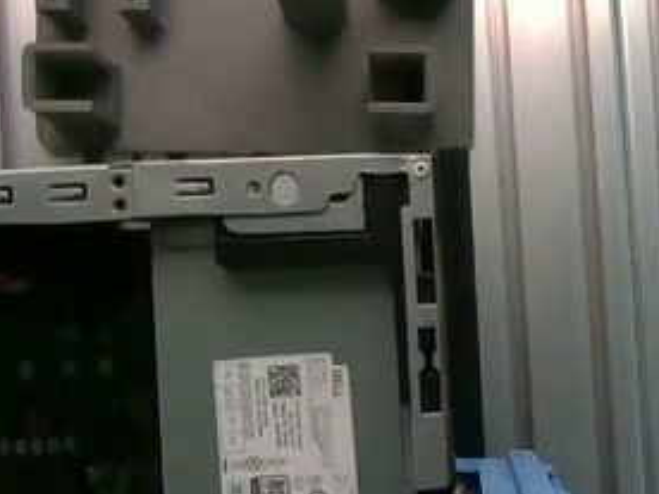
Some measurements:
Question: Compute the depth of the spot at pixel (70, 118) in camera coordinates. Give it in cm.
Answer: 44.9 centimeters.

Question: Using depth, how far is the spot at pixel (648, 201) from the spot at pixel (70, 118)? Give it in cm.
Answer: 27.3 centimeters.

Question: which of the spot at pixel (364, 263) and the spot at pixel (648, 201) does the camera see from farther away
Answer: The spot at pixel (648, 201).

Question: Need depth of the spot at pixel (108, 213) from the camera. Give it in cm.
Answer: 29.8 centimeters.

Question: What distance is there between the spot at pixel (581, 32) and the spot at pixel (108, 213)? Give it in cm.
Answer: 27.4 centimeters.

